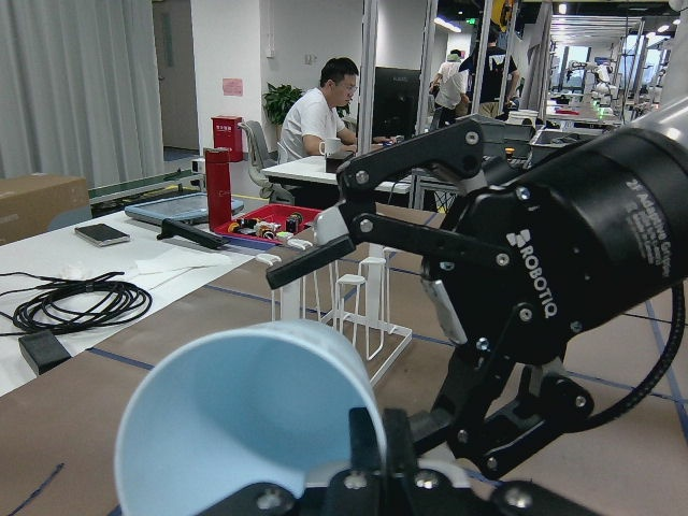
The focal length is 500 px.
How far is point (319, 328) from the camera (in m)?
0.194
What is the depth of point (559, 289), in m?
0.209
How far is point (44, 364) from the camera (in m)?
0.706
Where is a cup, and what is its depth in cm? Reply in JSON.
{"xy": [247, 405], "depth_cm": 20.6}
